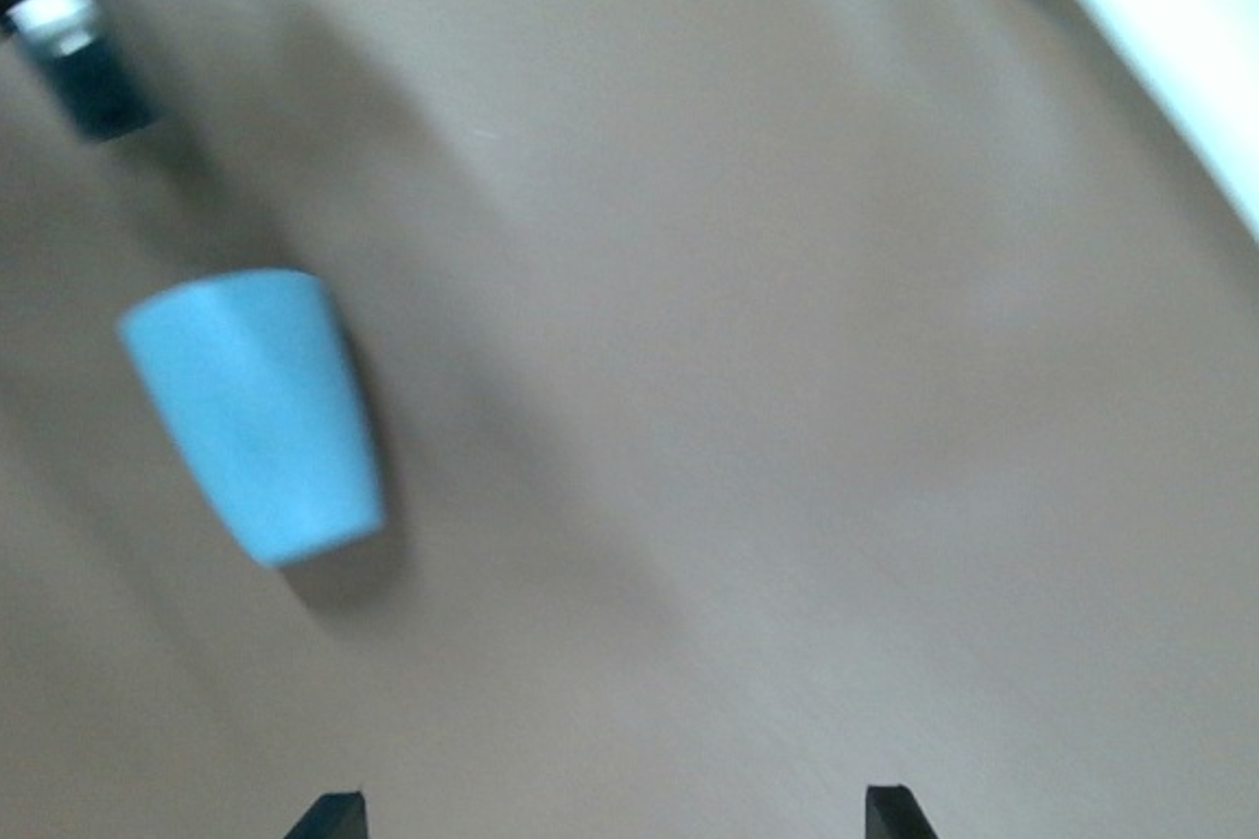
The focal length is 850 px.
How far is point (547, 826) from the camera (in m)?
0.379
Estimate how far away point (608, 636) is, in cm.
38.6
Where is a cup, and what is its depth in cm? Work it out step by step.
Pixel: (239, 355)
Endpoints: (208, 278), (318, 552)
Apparent span = √((318 - 208)² + (552 - 278)²) = 295 px
Physical span ≈ 10.0 cm
Distance from the camera = focal length × physical span / apparent span = 850 × 10.0 / 295 = 28.8 cm
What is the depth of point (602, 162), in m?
0.398
